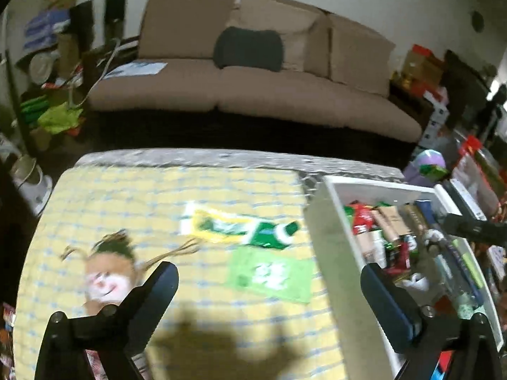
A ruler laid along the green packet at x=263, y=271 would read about 122 mm.
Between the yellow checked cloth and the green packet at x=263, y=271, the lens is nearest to the yellow checked cloth.
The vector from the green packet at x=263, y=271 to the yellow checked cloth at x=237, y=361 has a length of 133 mm.
